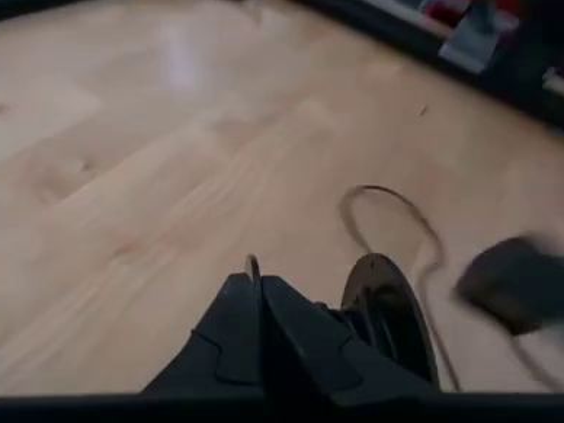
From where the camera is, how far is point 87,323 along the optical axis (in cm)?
19.0

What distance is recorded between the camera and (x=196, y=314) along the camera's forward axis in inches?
8.41

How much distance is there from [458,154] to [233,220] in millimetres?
242

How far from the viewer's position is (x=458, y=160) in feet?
1.370

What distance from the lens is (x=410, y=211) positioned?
33.6cm

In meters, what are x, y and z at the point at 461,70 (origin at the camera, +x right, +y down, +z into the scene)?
(0.193, -0.154, 0.544)

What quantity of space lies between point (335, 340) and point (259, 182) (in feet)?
0.755

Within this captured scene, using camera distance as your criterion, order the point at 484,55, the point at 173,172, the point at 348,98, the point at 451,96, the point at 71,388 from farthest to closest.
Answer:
the point at 484,55, the point at 451,96, the point at 348,98, the point at 173,172, the point at 71,388

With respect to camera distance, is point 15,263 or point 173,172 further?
point 173,172

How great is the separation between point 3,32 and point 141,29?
114 millimetres

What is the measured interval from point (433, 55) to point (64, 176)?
44.0 centimetres

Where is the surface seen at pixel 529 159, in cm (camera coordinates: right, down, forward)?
(22.7, -4.8, 46.9)

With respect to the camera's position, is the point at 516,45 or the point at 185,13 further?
the point at 516,45

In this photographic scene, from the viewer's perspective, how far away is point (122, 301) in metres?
0.204

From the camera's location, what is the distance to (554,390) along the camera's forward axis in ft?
0.860

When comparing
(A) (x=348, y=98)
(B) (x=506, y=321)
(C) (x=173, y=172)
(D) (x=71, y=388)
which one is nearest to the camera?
(D) (x=71, y=388)

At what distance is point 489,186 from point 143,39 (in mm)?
309

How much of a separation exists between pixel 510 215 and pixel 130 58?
1.038 ft

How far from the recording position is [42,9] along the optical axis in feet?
1.207

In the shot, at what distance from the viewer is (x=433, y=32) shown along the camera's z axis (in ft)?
1.937

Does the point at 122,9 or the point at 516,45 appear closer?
the point at 122,9

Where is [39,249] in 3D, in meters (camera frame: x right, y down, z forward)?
(-0.113, 0.018, 0.207)

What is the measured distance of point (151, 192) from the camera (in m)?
0.260
